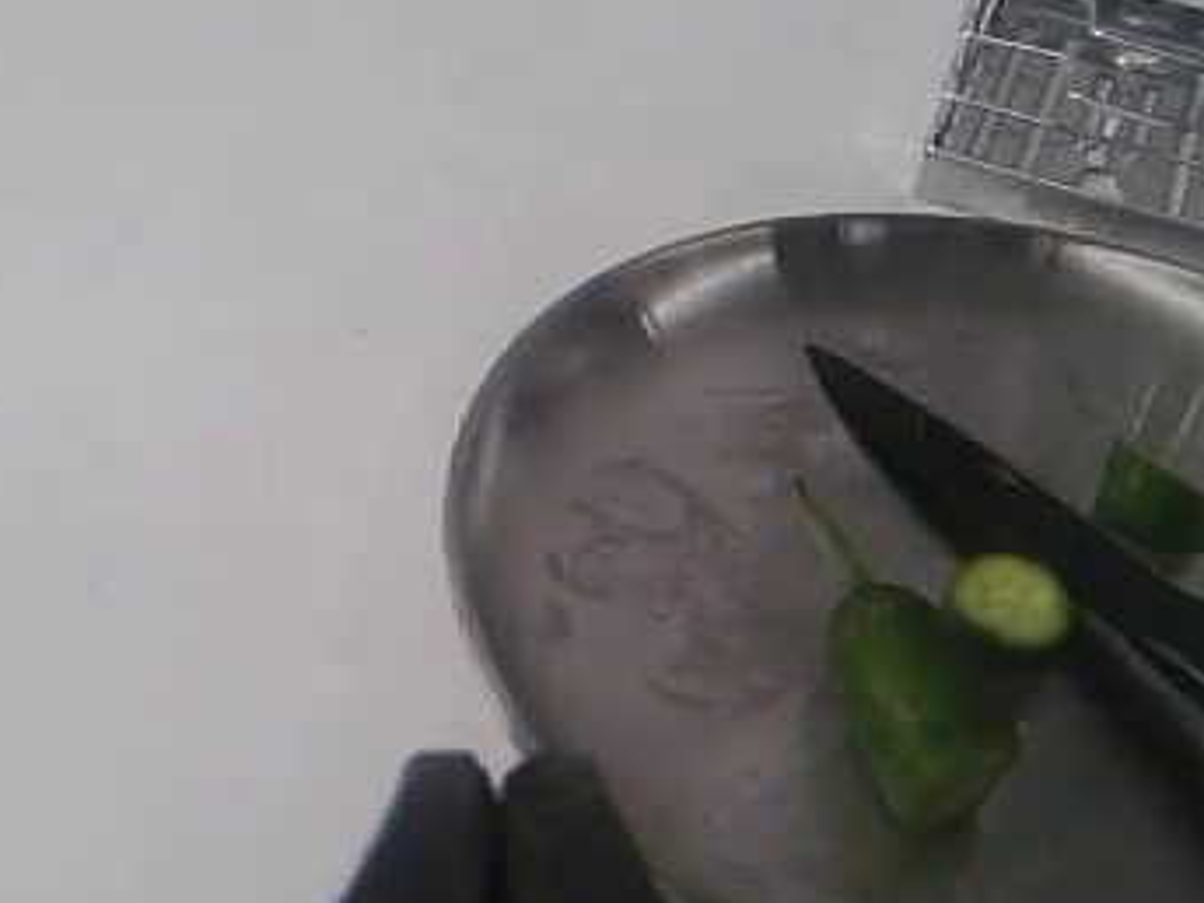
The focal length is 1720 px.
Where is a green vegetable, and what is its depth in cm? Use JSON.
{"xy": [936, 740], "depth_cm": 31.4}
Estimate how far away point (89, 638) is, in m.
0.33
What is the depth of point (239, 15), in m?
0.56
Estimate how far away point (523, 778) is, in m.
0.11
